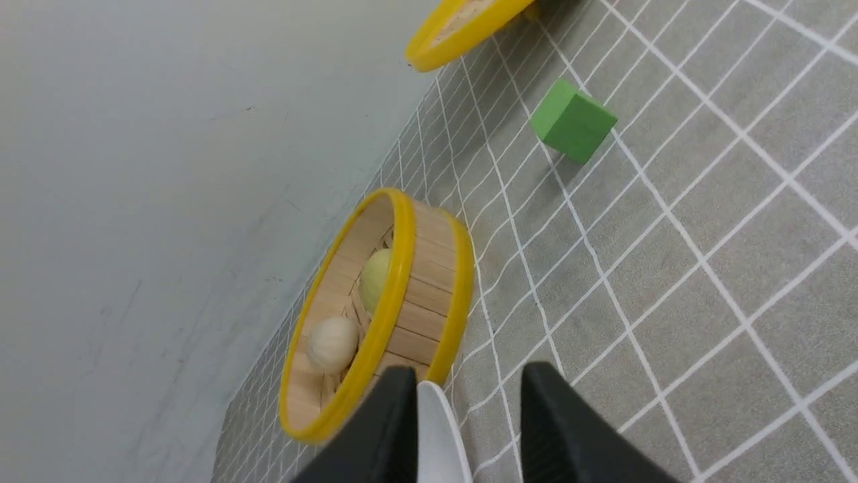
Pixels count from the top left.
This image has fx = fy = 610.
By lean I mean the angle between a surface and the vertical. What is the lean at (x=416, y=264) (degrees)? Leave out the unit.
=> 4
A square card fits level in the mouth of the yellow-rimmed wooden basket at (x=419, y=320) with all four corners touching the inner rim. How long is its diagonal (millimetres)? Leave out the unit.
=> 216
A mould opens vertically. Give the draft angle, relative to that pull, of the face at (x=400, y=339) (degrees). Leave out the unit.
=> 3
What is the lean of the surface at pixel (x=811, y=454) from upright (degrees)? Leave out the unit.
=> 90
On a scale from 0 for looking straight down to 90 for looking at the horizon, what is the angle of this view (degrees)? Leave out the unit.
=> 69
